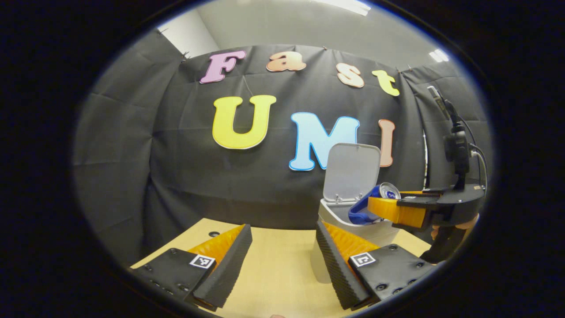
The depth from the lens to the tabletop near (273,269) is 13.5 inches.
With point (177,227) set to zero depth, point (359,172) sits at -10.0 inches.
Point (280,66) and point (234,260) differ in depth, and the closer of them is point (234,260).
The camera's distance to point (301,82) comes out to 25.0 inches.
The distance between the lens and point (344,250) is 3.3 inches.
